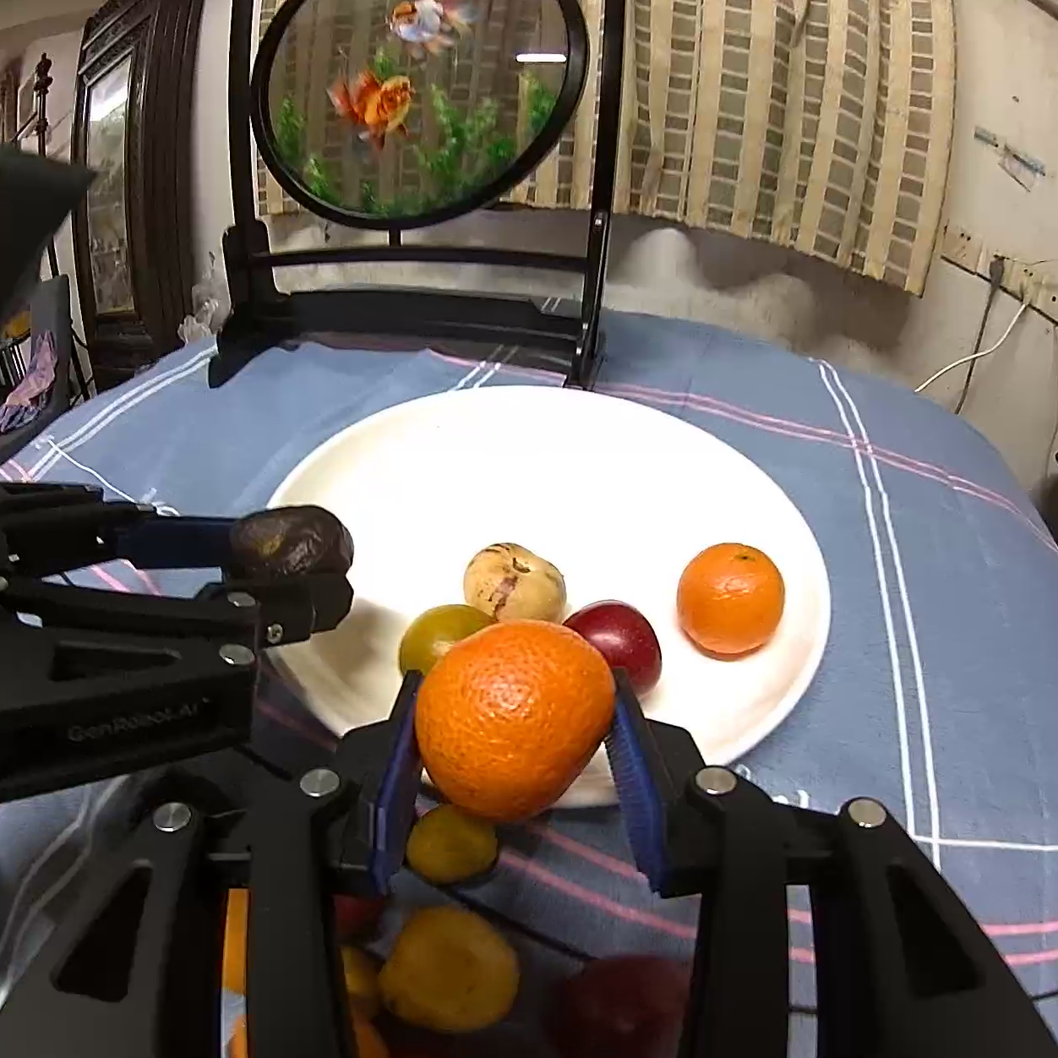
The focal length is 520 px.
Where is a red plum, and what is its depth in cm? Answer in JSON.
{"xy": [616, 636], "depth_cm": 16.5}
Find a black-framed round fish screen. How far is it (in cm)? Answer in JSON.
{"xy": [417, 111], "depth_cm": 28.9}
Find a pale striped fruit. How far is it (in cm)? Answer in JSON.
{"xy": [515, 581], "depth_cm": 18.7}
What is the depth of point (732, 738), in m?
0.15
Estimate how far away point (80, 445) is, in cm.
31.7
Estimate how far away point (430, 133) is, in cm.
30.2
